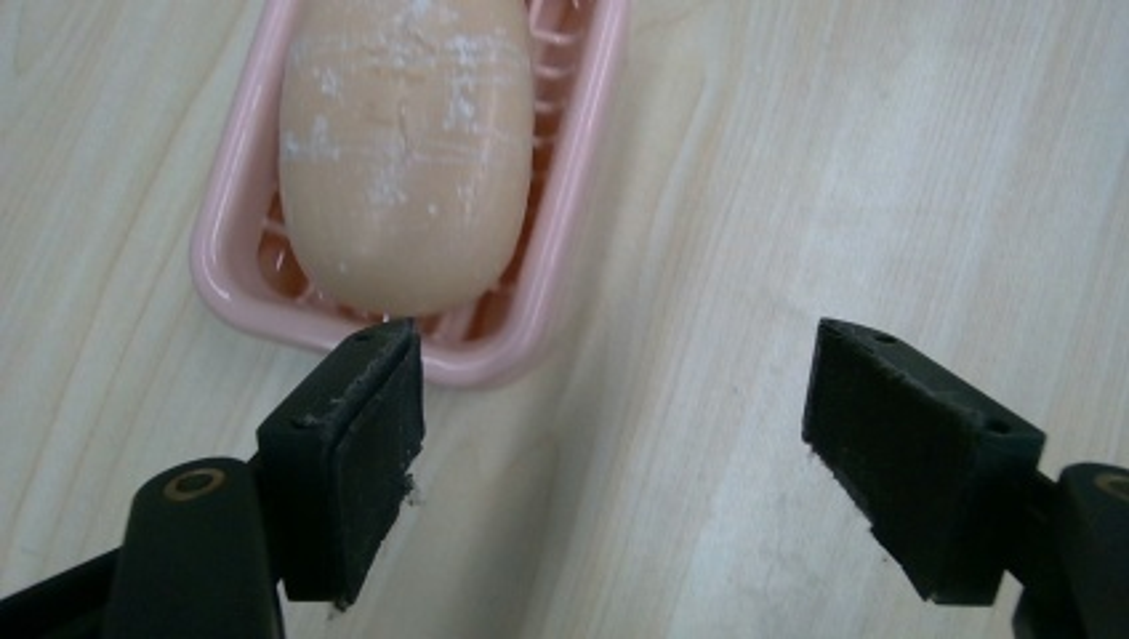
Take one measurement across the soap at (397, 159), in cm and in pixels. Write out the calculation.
True size ~ 5.5 cm
Endpoints: (278, 159), (531, 159)
Size in the image = 531 - 278 = 253 px
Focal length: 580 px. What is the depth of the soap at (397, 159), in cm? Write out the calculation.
Depth = focal length * true size / size in the image = 580 * 5.5 / 253 = 12.6 cm
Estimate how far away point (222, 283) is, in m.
0.130
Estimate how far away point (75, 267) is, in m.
0.164
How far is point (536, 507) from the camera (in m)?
0.160
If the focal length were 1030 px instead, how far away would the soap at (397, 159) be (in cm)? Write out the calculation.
Depth = focal length * true size / size in the image = 1030 * 5.5 / 253 = 22.4 cm
